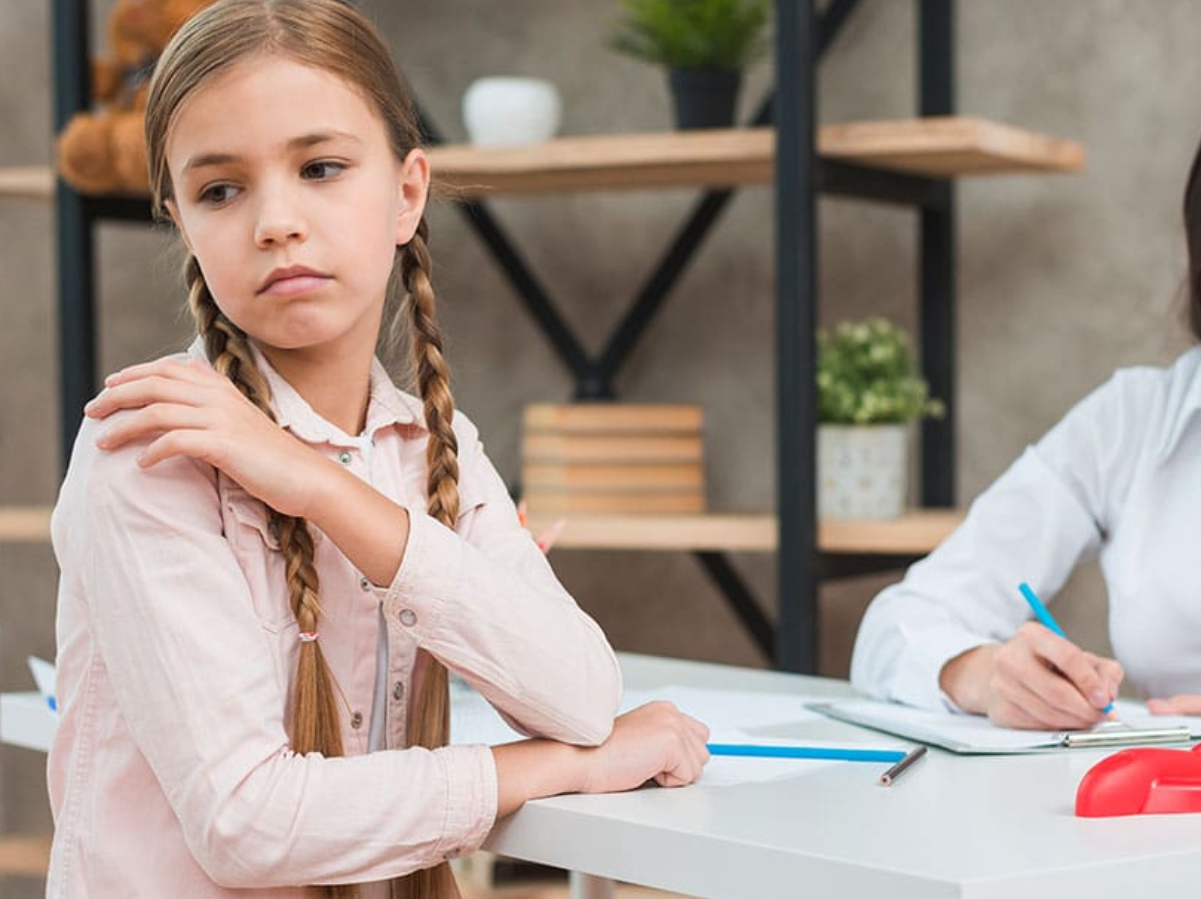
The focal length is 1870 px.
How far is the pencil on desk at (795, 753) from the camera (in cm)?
122.8
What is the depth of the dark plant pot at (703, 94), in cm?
255.7
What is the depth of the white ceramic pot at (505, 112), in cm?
261.1
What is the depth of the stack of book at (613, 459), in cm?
259.6
